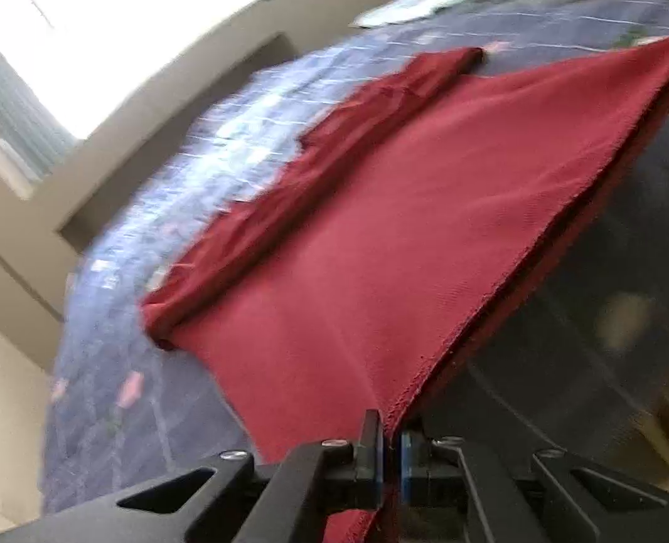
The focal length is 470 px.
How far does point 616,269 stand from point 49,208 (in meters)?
2.139

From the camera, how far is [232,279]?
39.2cm

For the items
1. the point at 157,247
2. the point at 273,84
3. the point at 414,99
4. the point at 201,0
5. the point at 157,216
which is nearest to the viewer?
the point at 414,99

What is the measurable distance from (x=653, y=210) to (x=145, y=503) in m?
0.268

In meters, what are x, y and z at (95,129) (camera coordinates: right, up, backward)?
(-1.080, 0.644, -1.819)

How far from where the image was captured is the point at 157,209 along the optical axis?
3.779ft

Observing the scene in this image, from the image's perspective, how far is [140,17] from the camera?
2.204m

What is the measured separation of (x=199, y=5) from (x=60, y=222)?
143.6 cm

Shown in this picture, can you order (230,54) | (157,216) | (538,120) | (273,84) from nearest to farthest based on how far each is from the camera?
(538,120) → (157,216) → (273,84) → (230,54)

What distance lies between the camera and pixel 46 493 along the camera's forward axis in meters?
0.461

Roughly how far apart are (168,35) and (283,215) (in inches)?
97.58

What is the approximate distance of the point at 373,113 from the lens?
1.424 ft

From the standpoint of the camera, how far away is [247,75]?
2.101 m

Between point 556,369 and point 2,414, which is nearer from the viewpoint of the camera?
point 556,369

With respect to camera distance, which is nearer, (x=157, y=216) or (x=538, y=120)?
(x=538, y=120)

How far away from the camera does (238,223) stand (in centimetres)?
41.2

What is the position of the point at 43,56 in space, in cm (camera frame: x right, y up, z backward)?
(-168.6, 124.2, -206.1)

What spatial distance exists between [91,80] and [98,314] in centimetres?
204.7

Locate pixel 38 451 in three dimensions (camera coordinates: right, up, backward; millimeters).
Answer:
(-1143, -634, -1401)

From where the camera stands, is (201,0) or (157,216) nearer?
(157,216)

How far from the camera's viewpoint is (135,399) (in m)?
0.441

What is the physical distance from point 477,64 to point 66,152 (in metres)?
2.302

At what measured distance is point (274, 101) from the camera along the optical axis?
3.690 ft
